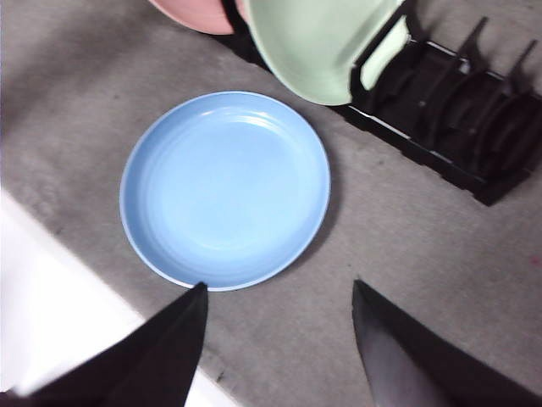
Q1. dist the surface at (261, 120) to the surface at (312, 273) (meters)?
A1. 0.163 m

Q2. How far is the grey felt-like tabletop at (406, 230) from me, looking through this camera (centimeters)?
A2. 35.3 cm

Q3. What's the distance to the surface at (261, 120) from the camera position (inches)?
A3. 15.5 in

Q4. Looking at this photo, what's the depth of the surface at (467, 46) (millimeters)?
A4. 324 mm

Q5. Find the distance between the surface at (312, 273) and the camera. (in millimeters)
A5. 351 mm

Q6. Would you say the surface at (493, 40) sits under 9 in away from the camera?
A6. No

